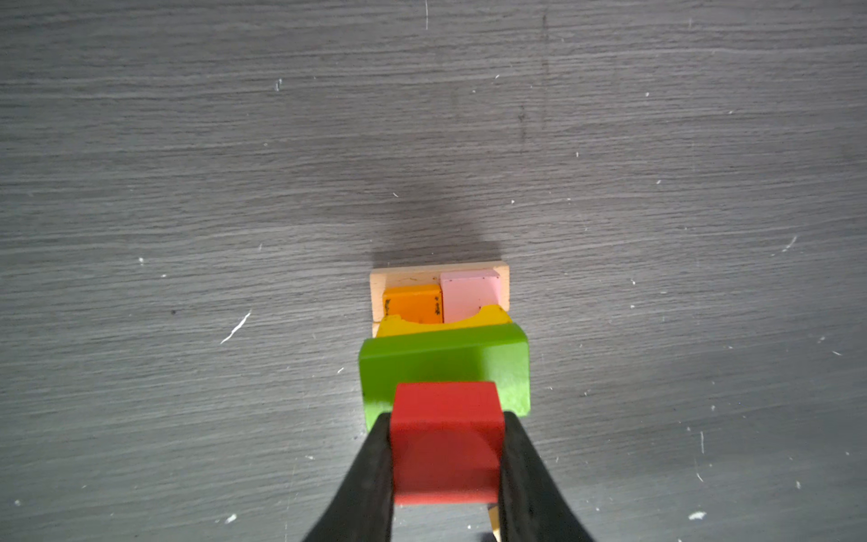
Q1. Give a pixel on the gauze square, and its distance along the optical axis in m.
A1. This image doesn't seem to have a gauze square in it.

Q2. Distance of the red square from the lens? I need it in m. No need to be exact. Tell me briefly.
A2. About 0.08 metres.

